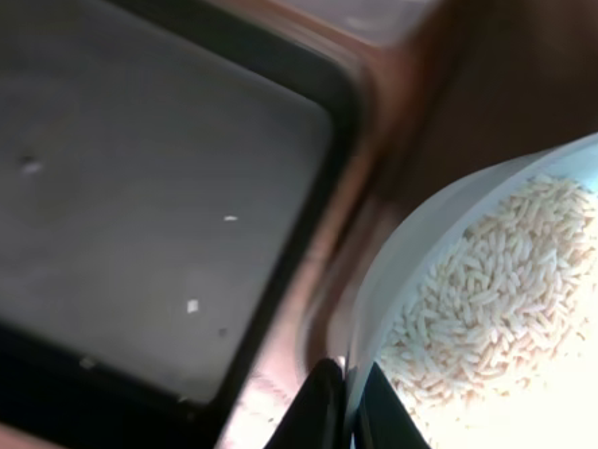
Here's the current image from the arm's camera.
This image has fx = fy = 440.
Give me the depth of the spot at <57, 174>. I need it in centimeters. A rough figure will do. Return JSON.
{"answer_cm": 22}
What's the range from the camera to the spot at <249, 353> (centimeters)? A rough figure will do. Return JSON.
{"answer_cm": 22}
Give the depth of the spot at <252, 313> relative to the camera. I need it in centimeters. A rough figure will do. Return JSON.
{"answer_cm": 22}
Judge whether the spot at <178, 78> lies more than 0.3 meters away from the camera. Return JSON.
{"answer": false}
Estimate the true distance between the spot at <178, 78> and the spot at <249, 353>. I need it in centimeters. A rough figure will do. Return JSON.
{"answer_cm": 14}
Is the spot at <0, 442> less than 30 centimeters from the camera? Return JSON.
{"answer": true}
